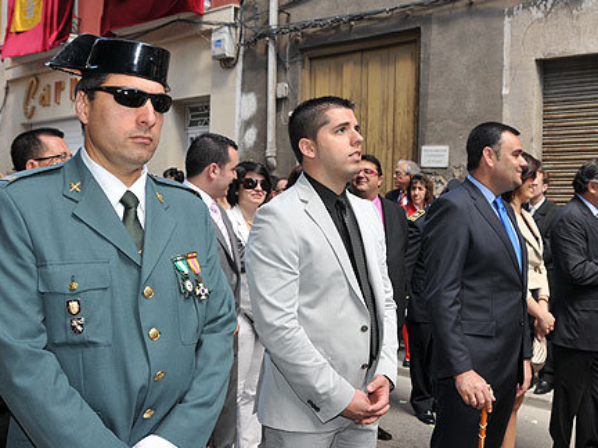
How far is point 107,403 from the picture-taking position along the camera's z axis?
77.3 inches

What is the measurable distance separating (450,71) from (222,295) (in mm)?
7269

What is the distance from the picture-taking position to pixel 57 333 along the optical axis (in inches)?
77.4

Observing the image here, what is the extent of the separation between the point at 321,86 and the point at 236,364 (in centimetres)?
695

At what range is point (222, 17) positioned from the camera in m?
11.8

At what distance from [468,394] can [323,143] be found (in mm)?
1329

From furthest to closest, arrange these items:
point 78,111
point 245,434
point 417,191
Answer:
point 417,191 > point 245,434 > point 78,111

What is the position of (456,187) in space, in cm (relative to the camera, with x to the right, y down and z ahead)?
(81, -19, 361)

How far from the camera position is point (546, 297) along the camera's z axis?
4593 millimetres

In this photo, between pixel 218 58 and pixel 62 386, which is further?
pixel 218 58

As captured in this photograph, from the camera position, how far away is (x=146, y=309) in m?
2.03

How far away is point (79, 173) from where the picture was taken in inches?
84.9

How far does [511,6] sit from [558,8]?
590 millimetres

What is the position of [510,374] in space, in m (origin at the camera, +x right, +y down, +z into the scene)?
(1.06, 0.75, 3.48)

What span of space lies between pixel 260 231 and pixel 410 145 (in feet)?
22.7

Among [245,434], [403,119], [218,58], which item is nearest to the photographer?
[245,434]

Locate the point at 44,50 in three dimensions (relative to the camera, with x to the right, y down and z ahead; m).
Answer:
(-5.47, -3.75, 15.33)

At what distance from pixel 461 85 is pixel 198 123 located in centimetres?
580

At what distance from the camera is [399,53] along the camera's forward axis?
9.73 m

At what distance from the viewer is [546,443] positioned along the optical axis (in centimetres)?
560

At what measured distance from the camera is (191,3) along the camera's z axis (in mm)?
11830

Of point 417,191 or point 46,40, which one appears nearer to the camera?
point 417,191

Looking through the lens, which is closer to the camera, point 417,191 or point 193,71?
point 417,191
